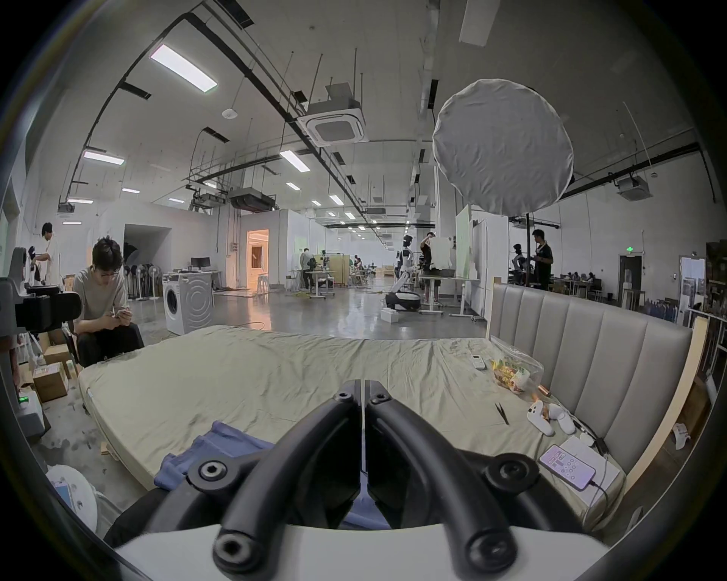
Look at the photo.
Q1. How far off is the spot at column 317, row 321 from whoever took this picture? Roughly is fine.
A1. 356 centimeters

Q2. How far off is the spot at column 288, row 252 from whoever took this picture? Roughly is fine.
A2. 723 centimeters

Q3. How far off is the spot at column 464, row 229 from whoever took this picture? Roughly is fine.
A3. 406 centimeters

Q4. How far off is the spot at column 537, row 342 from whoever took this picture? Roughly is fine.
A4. 66 centimeters

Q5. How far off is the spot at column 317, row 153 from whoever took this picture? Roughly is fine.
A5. 438 centimeters

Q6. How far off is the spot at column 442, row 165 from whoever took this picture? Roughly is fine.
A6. 116 centimeters

